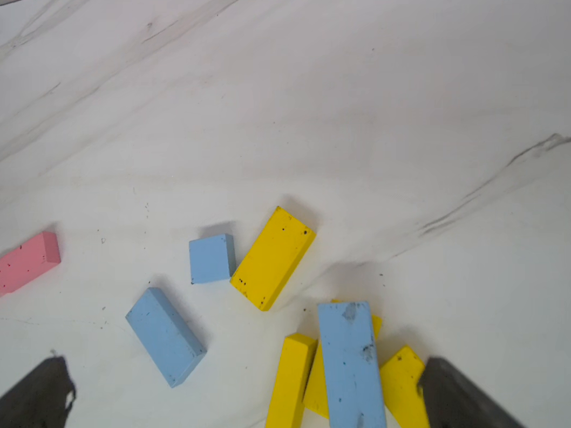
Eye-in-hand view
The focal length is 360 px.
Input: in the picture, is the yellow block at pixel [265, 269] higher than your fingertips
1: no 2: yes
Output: 2
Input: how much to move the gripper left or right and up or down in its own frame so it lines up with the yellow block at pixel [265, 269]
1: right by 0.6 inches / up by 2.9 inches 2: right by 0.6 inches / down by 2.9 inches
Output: 2
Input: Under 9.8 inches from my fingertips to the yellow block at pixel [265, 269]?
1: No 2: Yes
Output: 2
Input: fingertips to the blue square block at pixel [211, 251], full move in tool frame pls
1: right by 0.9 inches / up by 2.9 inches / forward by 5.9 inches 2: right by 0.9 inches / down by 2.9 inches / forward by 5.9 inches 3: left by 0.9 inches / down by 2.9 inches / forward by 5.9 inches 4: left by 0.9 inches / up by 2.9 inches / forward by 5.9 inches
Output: 3
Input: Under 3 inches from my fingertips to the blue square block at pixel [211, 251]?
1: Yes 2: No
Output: 2
